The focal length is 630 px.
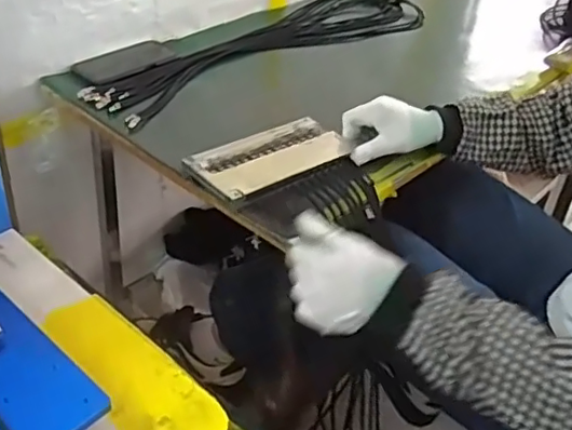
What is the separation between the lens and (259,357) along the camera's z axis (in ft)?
3.258

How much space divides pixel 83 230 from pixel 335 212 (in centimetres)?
51.5

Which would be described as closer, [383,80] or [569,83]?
[569,83]

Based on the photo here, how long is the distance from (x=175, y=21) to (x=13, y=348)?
0.668 m

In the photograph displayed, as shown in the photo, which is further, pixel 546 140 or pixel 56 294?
pixel 546 140

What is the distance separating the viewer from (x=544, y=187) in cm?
145.2

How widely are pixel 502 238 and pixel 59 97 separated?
0.623 m

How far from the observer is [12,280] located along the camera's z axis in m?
0.633

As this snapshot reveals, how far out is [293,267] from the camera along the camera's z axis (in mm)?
607

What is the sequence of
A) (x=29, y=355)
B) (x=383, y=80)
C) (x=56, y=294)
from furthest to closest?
(x=383, y=80) > (x=56, y=294) > (x=29, y=355)

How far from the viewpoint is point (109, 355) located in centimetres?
57.7

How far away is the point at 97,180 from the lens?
0.977 meters

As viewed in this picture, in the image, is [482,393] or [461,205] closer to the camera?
[482,393]

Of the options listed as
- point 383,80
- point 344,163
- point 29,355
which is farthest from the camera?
point 383,80

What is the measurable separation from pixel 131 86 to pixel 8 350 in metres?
0.459

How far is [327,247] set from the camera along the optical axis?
59.2 centimetres

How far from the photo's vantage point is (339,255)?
58.9 centimetres

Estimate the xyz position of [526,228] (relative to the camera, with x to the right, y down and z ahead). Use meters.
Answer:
(0.306, 0.016, 0.844)

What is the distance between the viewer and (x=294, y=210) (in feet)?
2.222

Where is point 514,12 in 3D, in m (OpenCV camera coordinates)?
(0.862, -0.772, 2.449)

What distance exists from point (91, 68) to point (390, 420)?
801 mm

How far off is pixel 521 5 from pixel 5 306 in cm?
234.1

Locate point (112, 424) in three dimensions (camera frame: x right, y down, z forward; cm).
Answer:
(-14.6, 17.6, 52.6)
